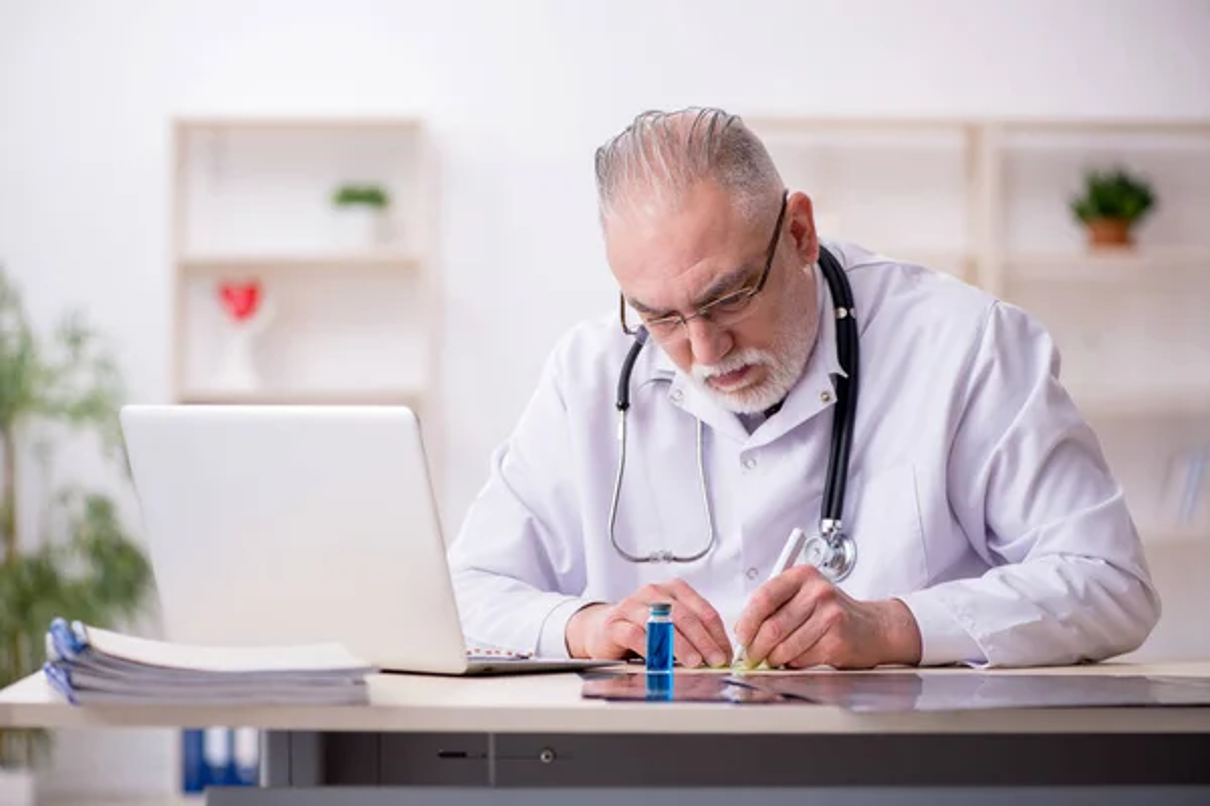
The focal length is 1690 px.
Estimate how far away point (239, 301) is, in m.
4.848
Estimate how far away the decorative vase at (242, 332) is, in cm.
485.5
